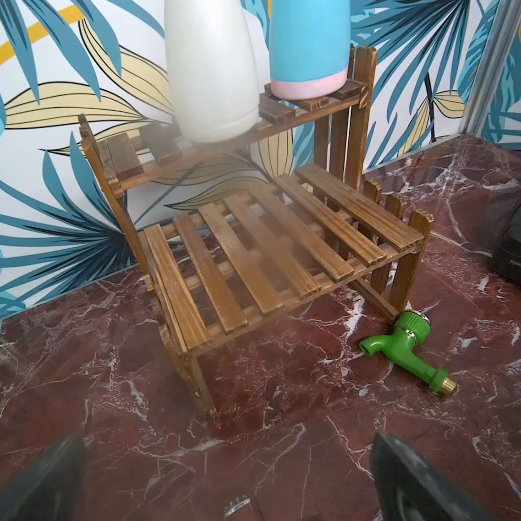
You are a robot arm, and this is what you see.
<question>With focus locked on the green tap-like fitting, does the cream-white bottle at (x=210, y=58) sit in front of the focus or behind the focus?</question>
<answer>in front of the focus</answer>
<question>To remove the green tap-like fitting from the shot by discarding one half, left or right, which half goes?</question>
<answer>right</answer>
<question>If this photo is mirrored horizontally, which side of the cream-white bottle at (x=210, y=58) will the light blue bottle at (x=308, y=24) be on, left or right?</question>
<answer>left</answer>
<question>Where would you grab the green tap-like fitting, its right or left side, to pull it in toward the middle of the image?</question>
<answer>left</answer>
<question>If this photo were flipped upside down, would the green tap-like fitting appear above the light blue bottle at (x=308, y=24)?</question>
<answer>yes</answer>
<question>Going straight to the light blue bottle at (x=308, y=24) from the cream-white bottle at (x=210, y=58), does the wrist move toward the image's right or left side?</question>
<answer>right</answer>
